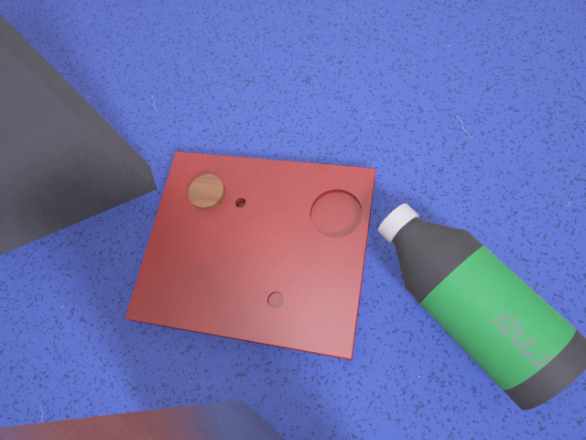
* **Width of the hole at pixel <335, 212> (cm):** 4
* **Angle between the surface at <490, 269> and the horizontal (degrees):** 25
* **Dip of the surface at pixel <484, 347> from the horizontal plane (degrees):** 54
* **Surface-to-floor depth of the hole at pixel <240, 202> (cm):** 1
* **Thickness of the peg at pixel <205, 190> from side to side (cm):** 3
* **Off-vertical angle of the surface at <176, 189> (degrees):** 90
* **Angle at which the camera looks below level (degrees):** 67
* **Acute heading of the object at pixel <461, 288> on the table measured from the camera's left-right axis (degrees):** 51
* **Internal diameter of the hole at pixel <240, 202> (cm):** 1
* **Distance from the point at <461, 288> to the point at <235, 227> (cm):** 18
